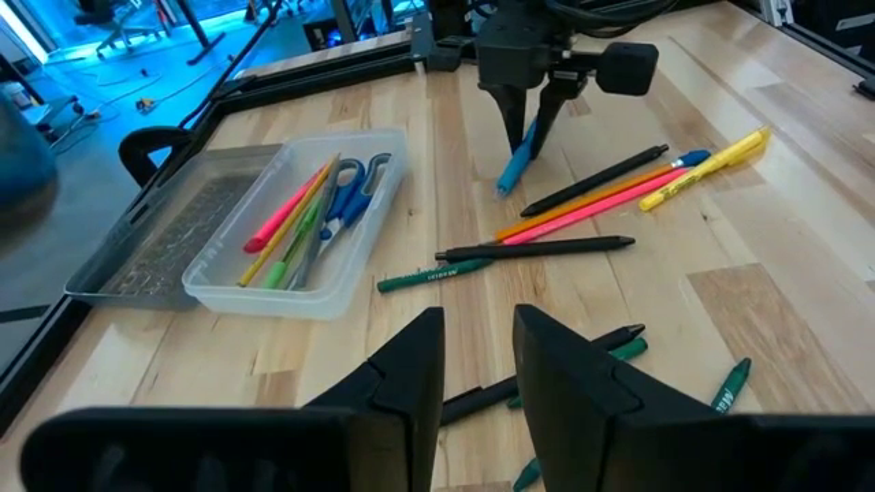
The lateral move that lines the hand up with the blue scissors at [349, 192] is 0.097 meters to the left.
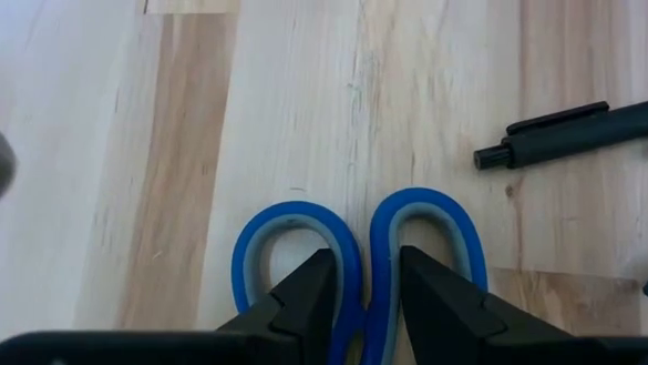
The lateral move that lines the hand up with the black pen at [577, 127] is 0.053 meters to the right.
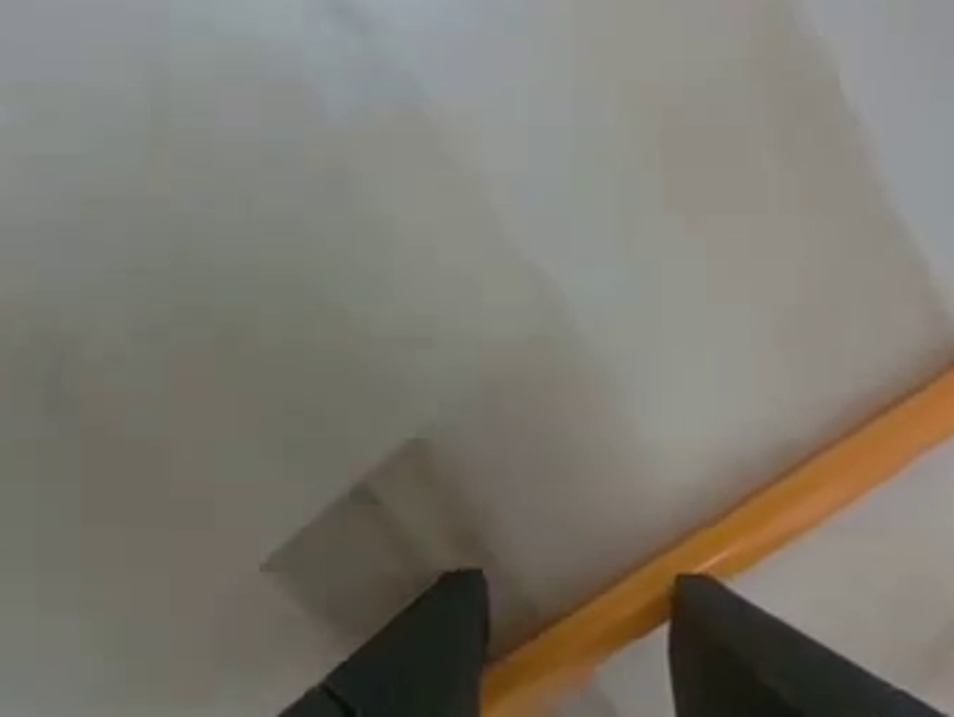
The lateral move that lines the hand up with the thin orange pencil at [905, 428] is 0.043 meters to the right.
